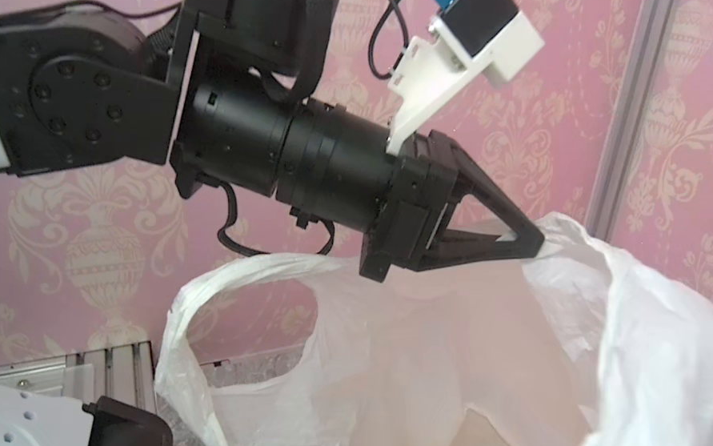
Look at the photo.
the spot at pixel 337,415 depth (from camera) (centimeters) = 40.1
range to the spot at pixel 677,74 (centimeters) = 77.8
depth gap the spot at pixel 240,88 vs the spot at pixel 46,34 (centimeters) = 4.1
